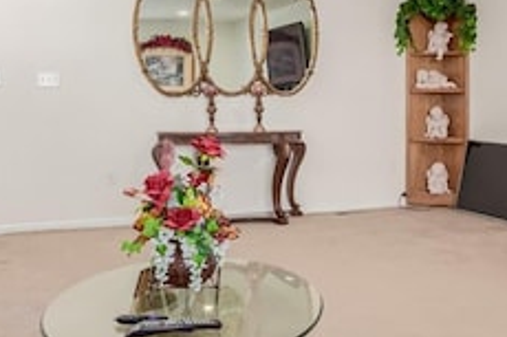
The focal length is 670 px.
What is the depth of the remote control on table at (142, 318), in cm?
183.1
